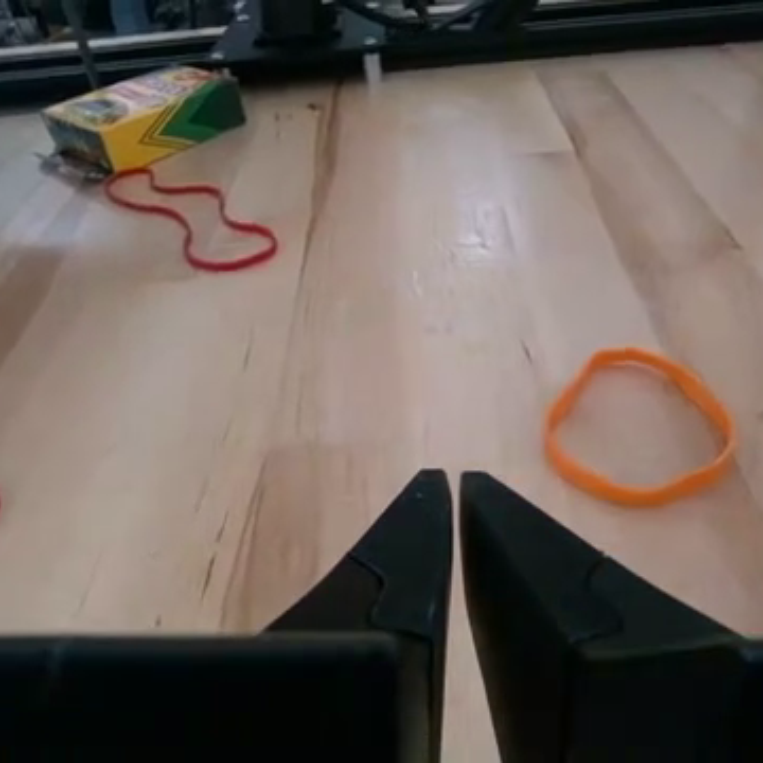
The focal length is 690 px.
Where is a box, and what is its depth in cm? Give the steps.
Pixel: (160, 113)
Endpoints: (56, 150), (236, 88)
Size in the image = sqrt((236 - 56)^2 + (150 - 88)^2) = 190 px
Physical size ≈ 11.6 cm
Depth = focal length * physical size / size in the image = 690 * 11.6 / 190 = 42.1 cm
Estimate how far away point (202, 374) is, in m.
0.249
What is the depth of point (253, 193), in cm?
36.0
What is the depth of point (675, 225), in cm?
30.0
